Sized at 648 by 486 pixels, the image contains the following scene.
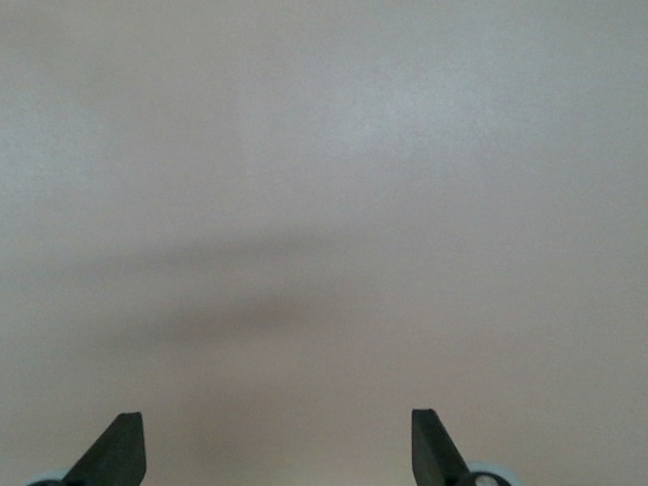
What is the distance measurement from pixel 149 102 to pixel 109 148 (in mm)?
87

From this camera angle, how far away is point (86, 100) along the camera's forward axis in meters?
0.621

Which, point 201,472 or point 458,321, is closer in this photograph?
point 458,321

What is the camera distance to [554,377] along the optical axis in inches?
26.19

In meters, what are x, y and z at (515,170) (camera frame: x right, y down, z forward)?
(0.258, -0.097, 0.620)

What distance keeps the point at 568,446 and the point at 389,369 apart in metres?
0.297

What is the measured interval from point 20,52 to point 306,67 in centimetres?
39.7

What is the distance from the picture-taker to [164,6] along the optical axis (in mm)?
599

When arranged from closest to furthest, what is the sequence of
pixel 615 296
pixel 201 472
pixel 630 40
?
1. pixel 630 40
2. pixel 615 296
3. pixel 201 472

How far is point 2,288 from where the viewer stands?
0.669 metres

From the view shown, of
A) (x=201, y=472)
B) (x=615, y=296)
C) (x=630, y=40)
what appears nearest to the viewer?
(x=630, y=40)

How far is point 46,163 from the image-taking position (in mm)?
637

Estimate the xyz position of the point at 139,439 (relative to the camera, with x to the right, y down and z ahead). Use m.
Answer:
(-0.059, 0.063, 0.142)

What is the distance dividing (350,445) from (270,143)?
46.7 cm

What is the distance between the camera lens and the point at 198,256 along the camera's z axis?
2.141ft

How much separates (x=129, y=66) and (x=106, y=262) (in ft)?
0.917

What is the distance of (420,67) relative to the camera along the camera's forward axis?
1.975 ft

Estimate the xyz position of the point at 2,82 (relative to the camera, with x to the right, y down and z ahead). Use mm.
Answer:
(-450, -224, 620)

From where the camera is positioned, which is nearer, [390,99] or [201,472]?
[390,99]

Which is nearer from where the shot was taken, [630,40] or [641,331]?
[630,40]

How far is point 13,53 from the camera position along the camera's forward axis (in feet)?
2.013

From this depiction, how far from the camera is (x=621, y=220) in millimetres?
626

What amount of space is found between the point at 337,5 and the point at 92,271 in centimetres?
50.9
